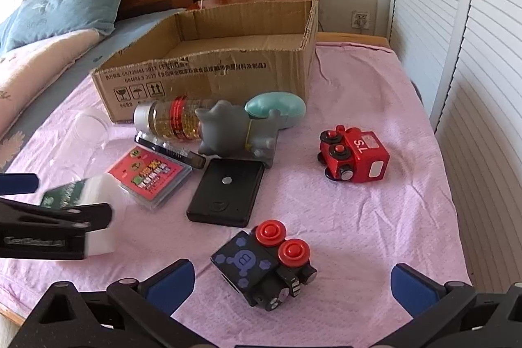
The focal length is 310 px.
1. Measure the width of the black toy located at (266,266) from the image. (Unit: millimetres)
48 millimetres
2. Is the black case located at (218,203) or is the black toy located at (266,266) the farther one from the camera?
the black case
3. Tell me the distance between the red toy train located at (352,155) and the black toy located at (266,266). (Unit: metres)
0.118 metres
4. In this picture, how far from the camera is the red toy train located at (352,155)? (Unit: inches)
9.5 inches
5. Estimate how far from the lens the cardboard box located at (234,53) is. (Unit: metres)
0.263 metres
